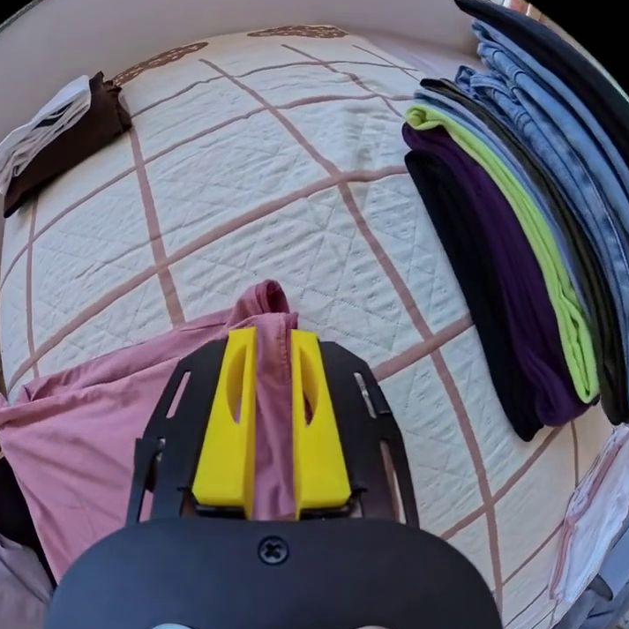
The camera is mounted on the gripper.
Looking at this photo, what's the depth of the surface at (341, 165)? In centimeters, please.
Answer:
About 24.8 centimeters.
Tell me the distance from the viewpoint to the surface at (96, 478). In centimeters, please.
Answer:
About 13.0 centimeters.
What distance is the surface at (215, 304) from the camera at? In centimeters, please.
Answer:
About 18.9 centimeters.
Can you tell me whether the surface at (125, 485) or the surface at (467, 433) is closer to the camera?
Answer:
The surface at (125, 485).
